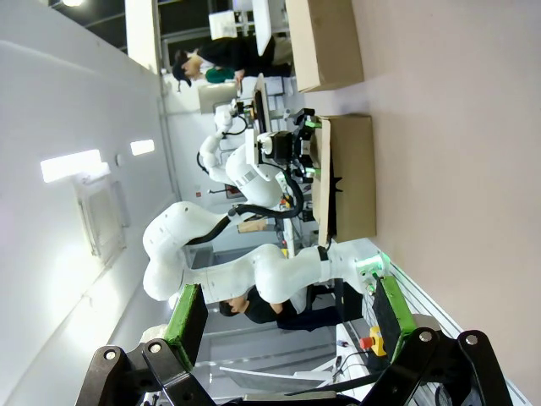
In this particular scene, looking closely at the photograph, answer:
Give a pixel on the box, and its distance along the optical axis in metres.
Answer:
(346, 173), 0.552 metres

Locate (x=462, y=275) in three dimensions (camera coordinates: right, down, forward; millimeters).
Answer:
(241, 82, 326)

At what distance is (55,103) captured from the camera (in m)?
2.01

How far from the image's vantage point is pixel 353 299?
2296 millimetres

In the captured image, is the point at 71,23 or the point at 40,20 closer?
the point at 40,20

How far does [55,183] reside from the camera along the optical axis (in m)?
2.00

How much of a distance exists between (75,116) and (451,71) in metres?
2.97

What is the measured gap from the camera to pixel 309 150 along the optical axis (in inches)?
26.08

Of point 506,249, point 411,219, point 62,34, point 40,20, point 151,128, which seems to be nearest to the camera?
point 506,249

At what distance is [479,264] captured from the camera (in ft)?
0.96

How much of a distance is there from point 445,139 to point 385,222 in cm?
24.3

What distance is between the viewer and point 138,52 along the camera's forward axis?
4790 millimetres

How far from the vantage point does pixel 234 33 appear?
4328 millimetres

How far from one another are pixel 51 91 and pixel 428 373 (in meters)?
2.82

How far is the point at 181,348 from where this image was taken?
11.2 centimetres

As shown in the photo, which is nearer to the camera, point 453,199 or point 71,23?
point 453,199

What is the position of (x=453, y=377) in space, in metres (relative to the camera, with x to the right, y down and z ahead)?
(0.062, 0.057, 0.080)

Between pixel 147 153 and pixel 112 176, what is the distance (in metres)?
1.41
